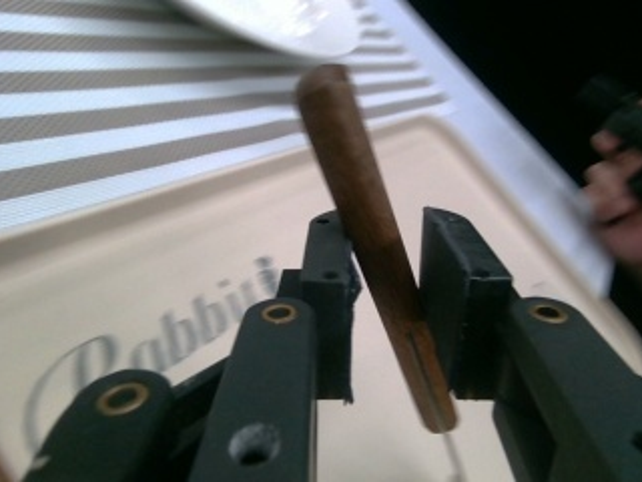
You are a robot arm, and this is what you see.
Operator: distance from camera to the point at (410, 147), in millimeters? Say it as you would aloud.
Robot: three hundred thirty-two millimetres
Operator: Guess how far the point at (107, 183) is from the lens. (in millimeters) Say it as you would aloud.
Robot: one hundred seventy-two millimetres
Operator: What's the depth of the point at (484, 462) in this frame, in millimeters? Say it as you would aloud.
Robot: one hundred ninety-six millimetres
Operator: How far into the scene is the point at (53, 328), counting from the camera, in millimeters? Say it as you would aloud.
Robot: one hundred thirty-one millimetres
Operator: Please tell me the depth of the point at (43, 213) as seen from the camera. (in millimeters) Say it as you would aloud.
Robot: one hundred fifty-two millimetres
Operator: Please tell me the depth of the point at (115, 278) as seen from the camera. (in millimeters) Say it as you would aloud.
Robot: one hundred forty-nine millimetres
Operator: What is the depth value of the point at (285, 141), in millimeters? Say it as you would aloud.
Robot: two hundred fifty-two millimetres
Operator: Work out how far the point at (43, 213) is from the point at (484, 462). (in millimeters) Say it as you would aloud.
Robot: two hundred eight millimetres
